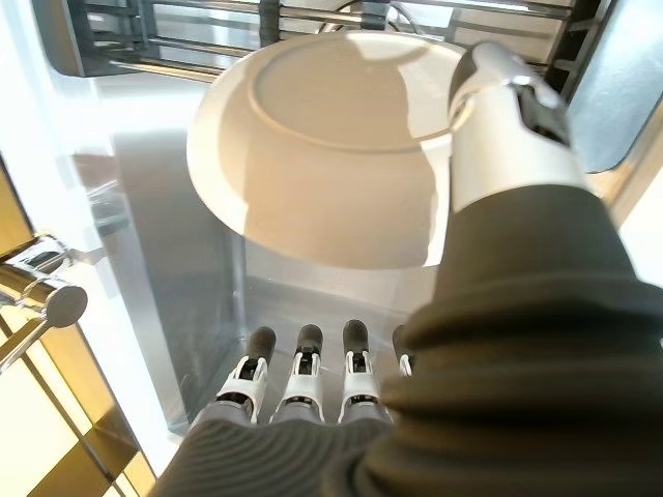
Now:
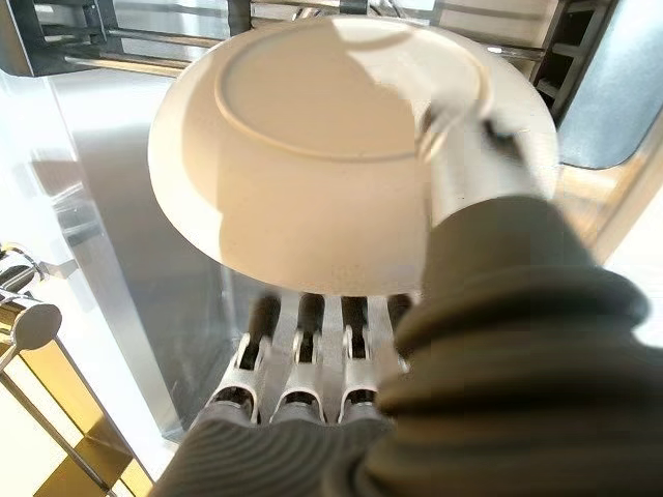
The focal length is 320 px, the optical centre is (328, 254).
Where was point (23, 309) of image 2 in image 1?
[53, 289]
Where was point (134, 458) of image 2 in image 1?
[139, 451]
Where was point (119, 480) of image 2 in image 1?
[123, 474]
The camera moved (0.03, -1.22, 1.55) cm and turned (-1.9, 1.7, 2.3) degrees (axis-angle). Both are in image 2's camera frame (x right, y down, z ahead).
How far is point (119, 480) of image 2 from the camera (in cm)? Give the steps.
In image 1: (123, 474)
Lens distortion: small
Corrected for the turn = (123, 474) rotated by (1.9, -1.7, -2.3) degrees = (123, 471)
Parallax in y = 471 - 480 = -9 px, too small to triangulate
Depth by eye ~ 55.7 cm
